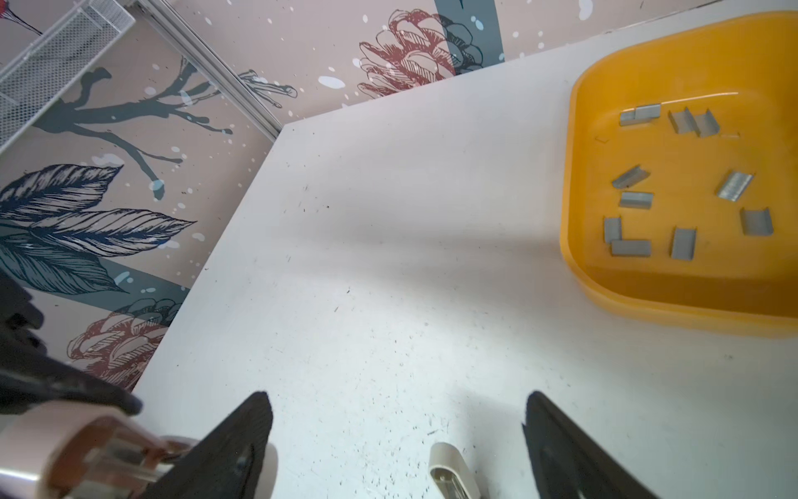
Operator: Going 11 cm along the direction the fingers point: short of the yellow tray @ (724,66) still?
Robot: yes
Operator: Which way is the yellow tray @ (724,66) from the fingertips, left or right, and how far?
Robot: Should be 29.6 cm right.
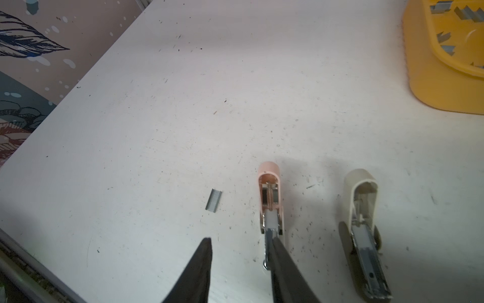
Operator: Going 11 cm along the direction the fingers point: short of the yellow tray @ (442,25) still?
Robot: yes
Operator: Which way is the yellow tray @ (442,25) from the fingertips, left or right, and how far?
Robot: Should be 32.7 cm right.
